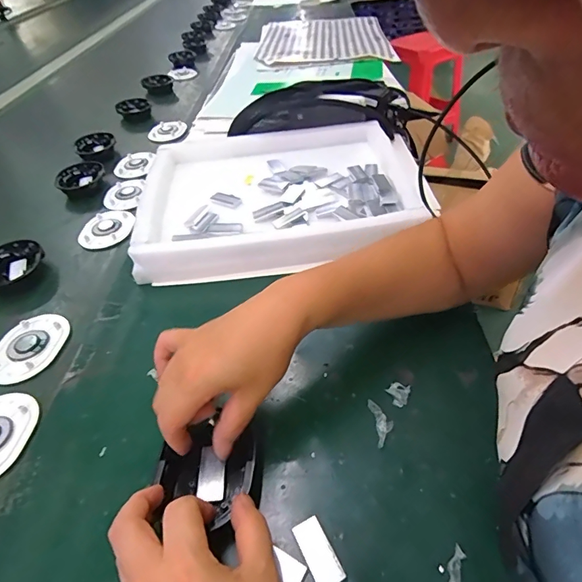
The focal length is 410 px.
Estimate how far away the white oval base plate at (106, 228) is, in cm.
60.1
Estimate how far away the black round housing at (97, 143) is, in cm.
78.9
